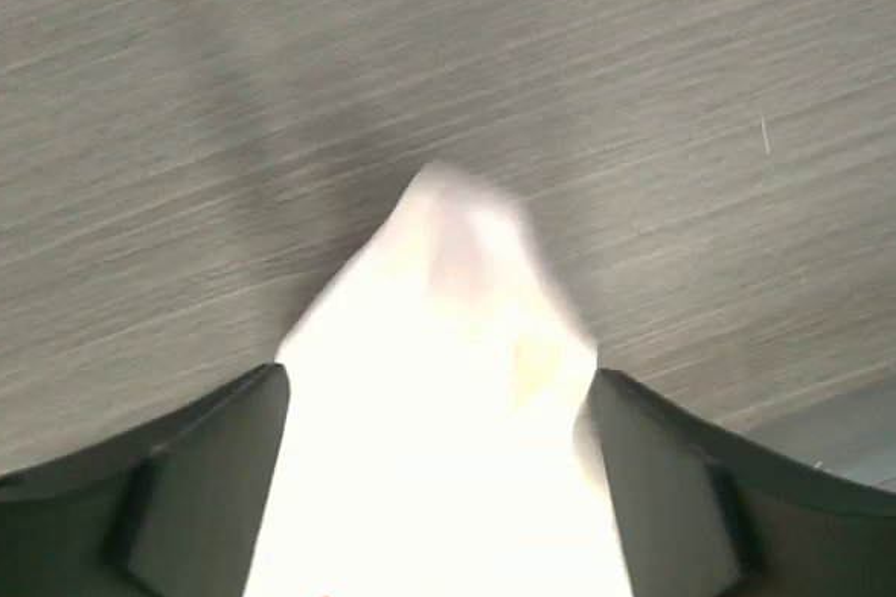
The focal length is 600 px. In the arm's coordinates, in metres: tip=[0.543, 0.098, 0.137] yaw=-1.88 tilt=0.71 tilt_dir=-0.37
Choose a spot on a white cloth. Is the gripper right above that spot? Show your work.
White cloth: at (486, 477)
Going straight down, the gripper lands at: (429, 309)
Offset right in the picture ≈ 0.027 m
Offset up in the picture ≈ -0.080 m
Picture right, in the arm's axes = (cos(yaw), sin(yaw)) = (cos(-1.88), sin(-1.88)) = (-0.304, -0.953)
Picture up, in the arm's axes = (-sin(yaw), cos(yaw)) = (0.953, -0.304)
Move = offset right × picture right + offset up × picture up = 0.027 × (-0.304, -0.953) + (-0.080) × (0.953, -0.304) = (-0.084, -0.001) m
Goal = tip + move = (0.543, 0.098) + (-0.084, -0.001) = (0.459, 0.097) m
Distance to move = √((-0.084)² + (-0.001)²) = 0.084 m
Lined up (within 0.02 m)? 0.084 ≥ 0.02, so no
